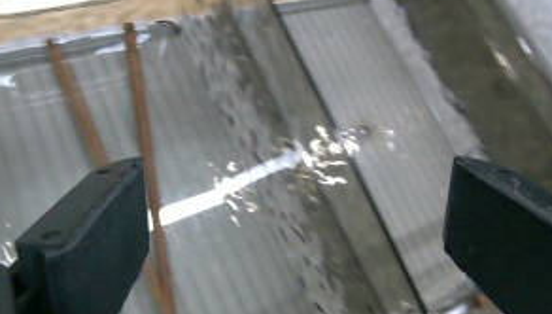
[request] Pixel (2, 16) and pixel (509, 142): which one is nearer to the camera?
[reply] pixel (2, 16)
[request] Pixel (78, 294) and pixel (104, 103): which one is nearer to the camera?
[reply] pixel (78, 294)
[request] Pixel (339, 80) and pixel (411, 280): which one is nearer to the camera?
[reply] pixel (411, 280)
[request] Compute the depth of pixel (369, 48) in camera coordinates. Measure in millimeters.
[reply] about 354 millimetres
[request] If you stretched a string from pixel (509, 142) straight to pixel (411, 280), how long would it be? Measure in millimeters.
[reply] about 161 millimetres
